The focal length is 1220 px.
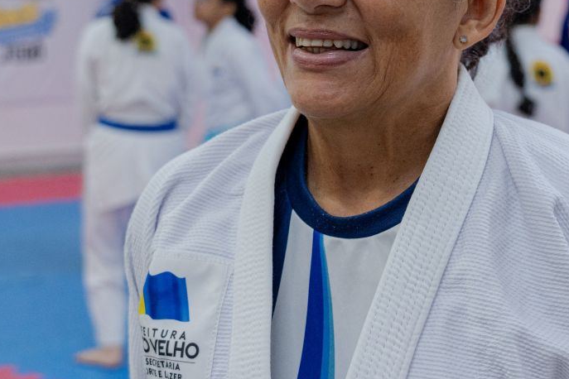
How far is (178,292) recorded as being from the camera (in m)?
1.46

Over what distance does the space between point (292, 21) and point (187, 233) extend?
30cm

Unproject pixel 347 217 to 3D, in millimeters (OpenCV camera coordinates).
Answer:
(73, 32, 1413)

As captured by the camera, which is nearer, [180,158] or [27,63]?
[180,158]

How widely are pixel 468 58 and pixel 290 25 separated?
0.34m

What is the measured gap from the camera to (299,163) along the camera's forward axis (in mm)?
1493

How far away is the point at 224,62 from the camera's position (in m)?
5.45

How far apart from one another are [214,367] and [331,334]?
139mm

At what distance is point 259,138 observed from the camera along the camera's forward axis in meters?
1.54

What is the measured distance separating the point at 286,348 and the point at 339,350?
6cm

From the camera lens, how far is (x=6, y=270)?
6.74 meters

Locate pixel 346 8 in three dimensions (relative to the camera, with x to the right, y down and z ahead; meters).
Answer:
(0.07, -0.20, 1.32)

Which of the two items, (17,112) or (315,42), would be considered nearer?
(315,42)

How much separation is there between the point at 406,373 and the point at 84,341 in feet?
14.2

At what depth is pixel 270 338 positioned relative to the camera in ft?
4.49

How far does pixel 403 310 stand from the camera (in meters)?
1.28

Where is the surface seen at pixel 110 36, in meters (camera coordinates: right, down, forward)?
(-0.71, -0.63, 5.06)

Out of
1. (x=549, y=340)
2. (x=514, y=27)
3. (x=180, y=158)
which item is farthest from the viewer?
(x=514, y=27)

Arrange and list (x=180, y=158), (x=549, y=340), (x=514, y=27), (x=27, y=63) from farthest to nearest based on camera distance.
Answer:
(x=27, y=63) > (x=514, y=27) > (x=180, y=158) > (x=549, y=340)

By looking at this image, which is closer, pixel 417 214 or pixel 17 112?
pixel 417 214

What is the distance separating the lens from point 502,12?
147cm

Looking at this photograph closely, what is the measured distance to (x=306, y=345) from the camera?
1.37m

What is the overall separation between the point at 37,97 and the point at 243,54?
212 inches
